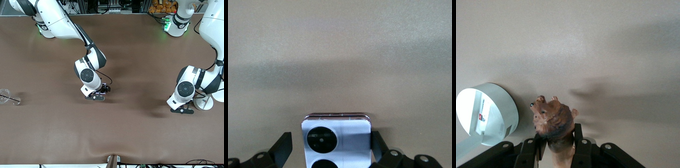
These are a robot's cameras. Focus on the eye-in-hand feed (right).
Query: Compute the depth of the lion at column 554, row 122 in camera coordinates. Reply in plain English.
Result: From the lens, the lion at column 554, row 122 is about 11.3 cm away.
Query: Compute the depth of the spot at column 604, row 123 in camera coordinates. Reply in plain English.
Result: From the lens, the spot at column 604, row 123 is about 20.8 cm away.
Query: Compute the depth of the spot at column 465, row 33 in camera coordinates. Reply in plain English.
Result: From the lens, the spot at column 465, row 33 is about 24.8 cm away.
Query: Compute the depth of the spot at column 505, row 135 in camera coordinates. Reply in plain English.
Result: From the lens, the spot at column 505, row 135 is about 24.4 cm away.
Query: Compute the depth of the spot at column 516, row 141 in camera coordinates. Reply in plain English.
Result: From the lens, the spot at column 516, row 141 is about 28.6 cm away.
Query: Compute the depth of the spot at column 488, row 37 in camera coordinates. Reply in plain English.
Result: From the lens, the spot at column 488, row 37 is about 23.4 cm away.
